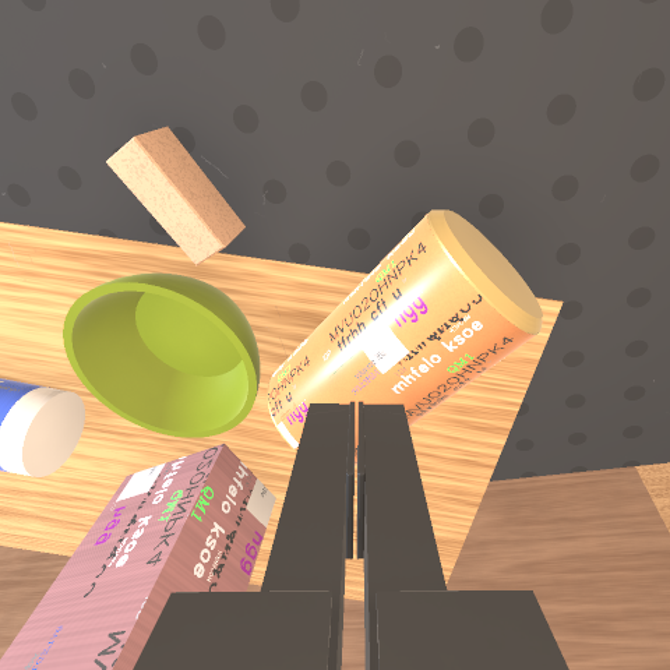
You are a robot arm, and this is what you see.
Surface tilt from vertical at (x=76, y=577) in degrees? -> 0 degrees.
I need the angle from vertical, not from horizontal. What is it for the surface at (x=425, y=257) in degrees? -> 33 degrees.
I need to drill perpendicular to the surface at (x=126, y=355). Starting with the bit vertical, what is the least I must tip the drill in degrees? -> 64 degrees.
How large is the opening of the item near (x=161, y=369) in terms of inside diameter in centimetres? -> 8.9 cm.
